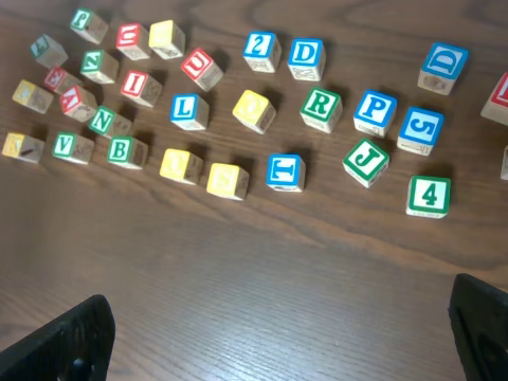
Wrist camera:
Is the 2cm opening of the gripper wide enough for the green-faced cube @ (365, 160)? no
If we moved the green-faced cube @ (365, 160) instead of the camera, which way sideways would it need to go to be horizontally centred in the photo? left
